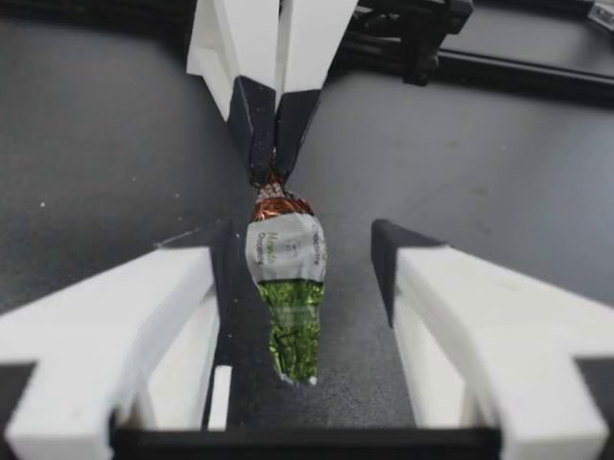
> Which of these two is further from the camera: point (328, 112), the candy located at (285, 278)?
Point (328, 112)
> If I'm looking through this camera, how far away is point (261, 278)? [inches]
5.6 in
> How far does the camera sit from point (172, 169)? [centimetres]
44.7 cm
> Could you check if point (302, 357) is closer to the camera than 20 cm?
Yes
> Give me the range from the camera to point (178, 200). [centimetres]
43.1 cm
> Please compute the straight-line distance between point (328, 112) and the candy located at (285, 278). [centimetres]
39.9 cm
